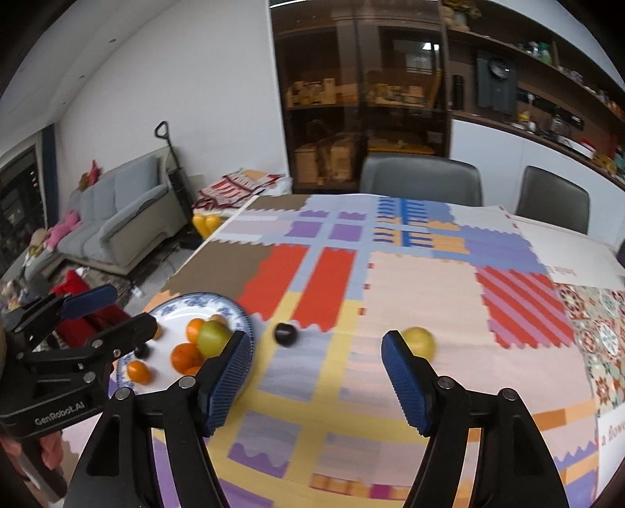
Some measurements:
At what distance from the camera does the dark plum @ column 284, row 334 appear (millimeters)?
271
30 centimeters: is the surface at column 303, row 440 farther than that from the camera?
no
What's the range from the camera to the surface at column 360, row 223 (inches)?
19.8
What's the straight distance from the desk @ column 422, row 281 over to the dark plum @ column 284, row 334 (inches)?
8.8
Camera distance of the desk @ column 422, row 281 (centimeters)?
34.8
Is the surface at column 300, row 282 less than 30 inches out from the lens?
yes
